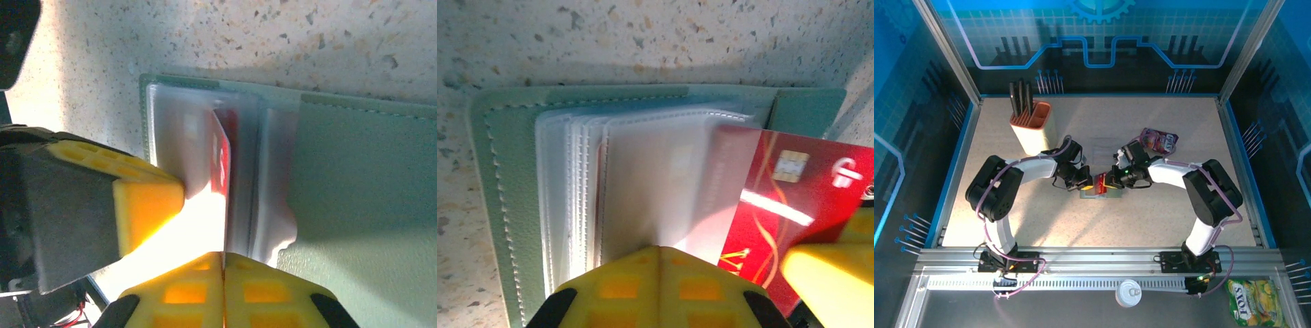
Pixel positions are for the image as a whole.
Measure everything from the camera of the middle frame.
gap fingertips the holder at pixel (505, 205): 5.3cm
the red card at pixel (778, 205) distance from fingertips: 4.6cm
